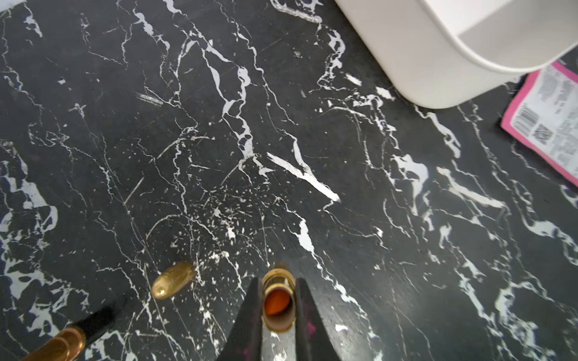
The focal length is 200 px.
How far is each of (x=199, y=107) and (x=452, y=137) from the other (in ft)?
0.85

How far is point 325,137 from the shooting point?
0.20 meters

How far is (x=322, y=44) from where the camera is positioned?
21.5 cm

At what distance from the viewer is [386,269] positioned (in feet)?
0.61

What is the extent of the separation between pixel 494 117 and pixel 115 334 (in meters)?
0.41

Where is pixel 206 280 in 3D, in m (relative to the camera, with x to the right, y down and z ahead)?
(-0.067, 0.086, 0.179)

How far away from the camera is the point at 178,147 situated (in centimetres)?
19.3

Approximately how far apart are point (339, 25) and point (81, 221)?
0.31 meters

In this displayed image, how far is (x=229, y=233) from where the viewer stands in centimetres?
18.5

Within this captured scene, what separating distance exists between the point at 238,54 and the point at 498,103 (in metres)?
0.28

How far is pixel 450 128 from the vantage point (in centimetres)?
20.9

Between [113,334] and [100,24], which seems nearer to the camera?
[113,334]

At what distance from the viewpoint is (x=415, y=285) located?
18.7cm

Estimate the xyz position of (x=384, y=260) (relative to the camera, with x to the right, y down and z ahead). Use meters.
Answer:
(0.095, 0.074, 0.188)

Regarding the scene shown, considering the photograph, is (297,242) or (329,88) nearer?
(297,242)

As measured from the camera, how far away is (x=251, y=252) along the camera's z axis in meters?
0.18

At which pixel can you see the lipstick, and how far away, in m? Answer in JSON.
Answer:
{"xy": [278, 304], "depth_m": 0.085}

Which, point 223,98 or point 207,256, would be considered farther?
point 223,98
